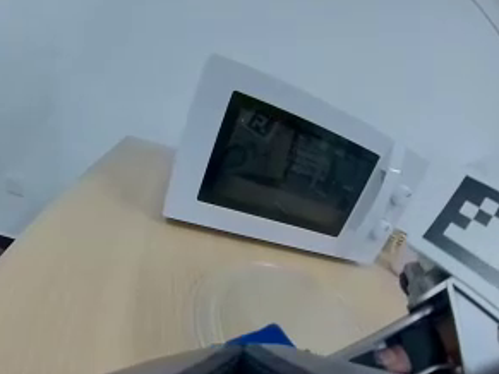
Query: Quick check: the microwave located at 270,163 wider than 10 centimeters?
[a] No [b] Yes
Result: [b] Yes
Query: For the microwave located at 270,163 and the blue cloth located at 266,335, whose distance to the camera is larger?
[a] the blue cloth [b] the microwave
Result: [b] the microwave
